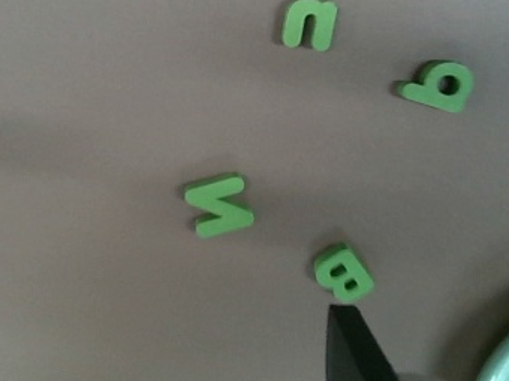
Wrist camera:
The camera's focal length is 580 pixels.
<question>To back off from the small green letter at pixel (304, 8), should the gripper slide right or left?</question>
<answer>Left.</answer>
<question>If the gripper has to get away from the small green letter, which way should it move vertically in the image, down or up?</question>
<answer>Down.</answer>
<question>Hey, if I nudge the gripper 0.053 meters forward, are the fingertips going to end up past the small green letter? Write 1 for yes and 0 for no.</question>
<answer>0</answer>
